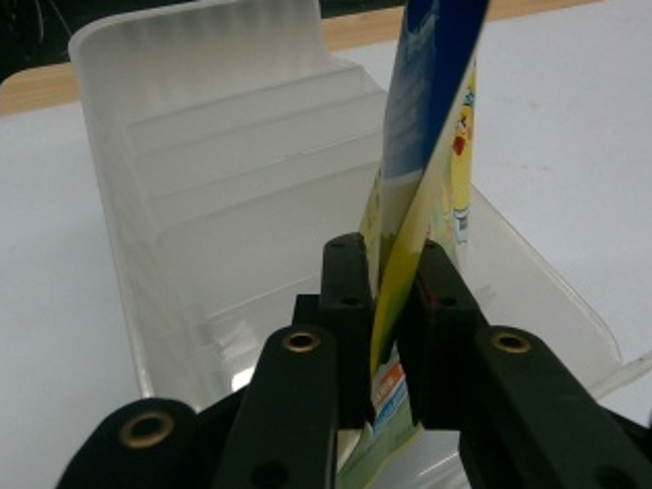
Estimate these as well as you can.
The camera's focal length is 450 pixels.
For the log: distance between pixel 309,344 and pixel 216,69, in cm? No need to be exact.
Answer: 22 centimeters
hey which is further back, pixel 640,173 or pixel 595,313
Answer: Pixel 640,173
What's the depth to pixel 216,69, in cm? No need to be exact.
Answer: 25 centimeters
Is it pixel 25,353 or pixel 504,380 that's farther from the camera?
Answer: Pixel 25,353
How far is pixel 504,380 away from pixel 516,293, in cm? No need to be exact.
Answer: 17 centimeters
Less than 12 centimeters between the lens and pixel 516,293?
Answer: No
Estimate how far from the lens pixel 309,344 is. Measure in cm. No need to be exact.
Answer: 7 centimeters
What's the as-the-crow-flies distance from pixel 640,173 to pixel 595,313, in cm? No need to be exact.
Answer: 12 centimeters
